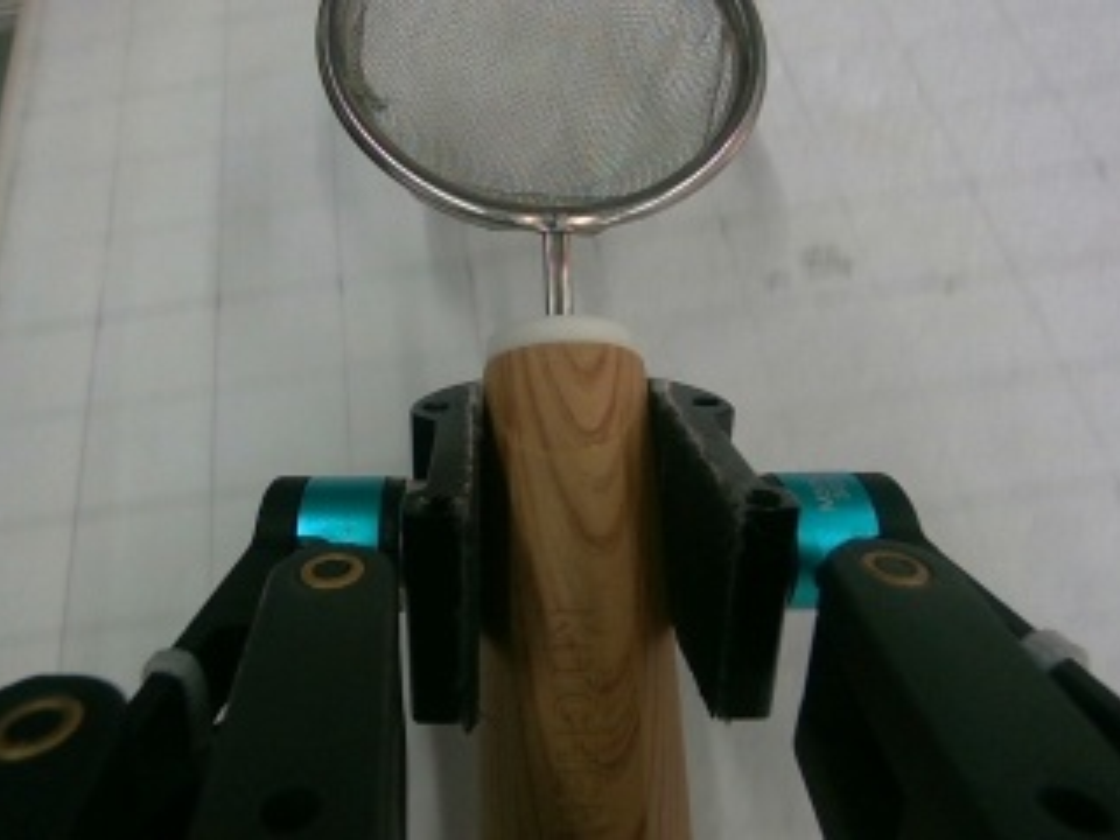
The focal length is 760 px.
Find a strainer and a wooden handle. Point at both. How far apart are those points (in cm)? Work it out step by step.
Strainer: at (551, 113), depth: about 10.6 cm
Wooden handle: at (582, 722), depth: about 7.3 cm
Gap across the image: about 7.2 cm
Depth gap = 10.6 - 7.3 = 3.3 cm
Distance = sqrt(gap across the image^2 + depth gap^2) = sqrt(7.2^2 + 3.3^2) = 7.9 cm
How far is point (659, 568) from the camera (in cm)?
8.1
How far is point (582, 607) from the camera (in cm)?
7.6
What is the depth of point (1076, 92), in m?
0.15
